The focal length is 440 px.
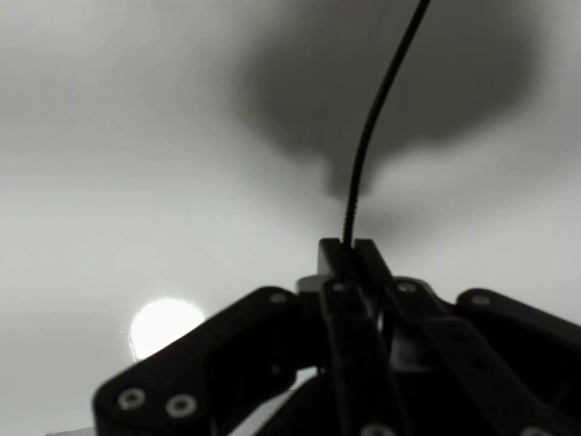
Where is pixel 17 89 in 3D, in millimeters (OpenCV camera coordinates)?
(-123, -58, 196)

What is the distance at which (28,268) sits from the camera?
0.21 m

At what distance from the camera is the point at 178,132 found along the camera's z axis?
8.12 inches

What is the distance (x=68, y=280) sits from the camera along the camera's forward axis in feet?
0.72

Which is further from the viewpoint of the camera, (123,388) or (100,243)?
(100,243)

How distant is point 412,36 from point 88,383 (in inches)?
9.37

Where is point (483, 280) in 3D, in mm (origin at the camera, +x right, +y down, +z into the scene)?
(101, 33, 239)

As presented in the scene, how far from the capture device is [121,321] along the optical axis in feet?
0.74

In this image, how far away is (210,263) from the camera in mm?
223

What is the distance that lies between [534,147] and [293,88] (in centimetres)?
12.3

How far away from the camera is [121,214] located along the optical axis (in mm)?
213

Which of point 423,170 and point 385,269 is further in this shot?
point 423,170

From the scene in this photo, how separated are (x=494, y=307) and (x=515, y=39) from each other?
149 millimetres

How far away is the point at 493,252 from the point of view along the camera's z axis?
23.6cm

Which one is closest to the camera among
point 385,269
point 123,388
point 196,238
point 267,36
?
point 123,388

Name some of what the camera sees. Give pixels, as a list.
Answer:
- cable [380, 97]

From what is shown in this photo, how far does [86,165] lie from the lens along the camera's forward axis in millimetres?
206

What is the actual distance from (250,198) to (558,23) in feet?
0.54
